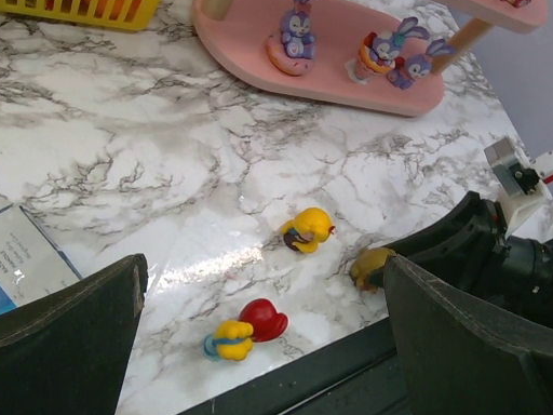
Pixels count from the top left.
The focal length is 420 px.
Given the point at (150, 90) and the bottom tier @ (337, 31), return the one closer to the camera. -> The point at (150, 90).
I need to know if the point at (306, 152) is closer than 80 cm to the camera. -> Yes.
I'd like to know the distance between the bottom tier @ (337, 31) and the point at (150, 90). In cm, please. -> 28.0 cm.
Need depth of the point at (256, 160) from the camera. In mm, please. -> 461 mm.
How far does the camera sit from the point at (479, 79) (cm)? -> 77.8 cm.
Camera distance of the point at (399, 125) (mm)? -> 603 mm.
